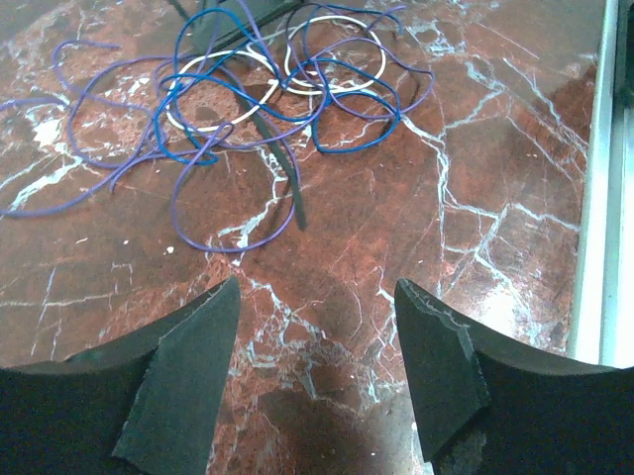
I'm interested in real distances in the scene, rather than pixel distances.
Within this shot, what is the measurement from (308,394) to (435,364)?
8.9 cm

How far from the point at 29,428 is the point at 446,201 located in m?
0.22

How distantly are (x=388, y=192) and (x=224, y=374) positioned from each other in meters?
0.14

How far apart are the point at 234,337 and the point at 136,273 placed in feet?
0.28

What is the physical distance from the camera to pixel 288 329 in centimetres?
18.8

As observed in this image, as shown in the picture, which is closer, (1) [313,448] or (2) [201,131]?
(1) [313,448]

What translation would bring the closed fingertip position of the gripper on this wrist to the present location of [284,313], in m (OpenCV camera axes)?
(-0.010, 0.019, 0.042)

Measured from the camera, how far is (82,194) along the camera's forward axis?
0.721 feet

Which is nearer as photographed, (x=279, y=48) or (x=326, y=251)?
(x=326, y=251)

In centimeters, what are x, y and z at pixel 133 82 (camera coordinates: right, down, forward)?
(-12.7, -10.8, 26.5)

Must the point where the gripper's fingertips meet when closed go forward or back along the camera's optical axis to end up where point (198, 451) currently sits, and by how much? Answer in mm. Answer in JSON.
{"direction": "back", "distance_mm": 47}

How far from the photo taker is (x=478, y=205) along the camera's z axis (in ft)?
0.75

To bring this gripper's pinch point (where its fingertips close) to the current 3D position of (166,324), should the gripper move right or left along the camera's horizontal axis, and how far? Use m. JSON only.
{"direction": "left", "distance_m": 0.032}

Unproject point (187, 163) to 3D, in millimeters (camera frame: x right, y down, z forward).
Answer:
(-79, -45, 233)

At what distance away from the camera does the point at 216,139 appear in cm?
24.3

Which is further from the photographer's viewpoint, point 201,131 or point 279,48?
point 279,48

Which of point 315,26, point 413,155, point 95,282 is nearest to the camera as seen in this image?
point 95,282

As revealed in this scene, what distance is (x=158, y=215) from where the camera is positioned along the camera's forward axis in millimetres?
215

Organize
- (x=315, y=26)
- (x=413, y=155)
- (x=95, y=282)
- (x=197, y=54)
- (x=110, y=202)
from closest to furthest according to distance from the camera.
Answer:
(x=95, y=282) → (x=110, y=202) → (x=413, y=155) → (x=197, y=54) → (x=315, y=26)

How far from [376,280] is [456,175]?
8.9 cm

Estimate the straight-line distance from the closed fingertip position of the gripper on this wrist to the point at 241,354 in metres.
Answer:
0.06

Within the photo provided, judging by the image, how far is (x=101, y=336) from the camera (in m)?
0.18

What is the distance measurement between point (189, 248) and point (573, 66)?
309 mm

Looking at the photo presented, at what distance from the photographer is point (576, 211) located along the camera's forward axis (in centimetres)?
22.8

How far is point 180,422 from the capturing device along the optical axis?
0.09 metres

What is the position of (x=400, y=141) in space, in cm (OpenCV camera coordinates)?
(5.3, -6.3, 24.9)

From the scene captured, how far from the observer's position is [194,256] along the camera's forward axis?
20.4cm
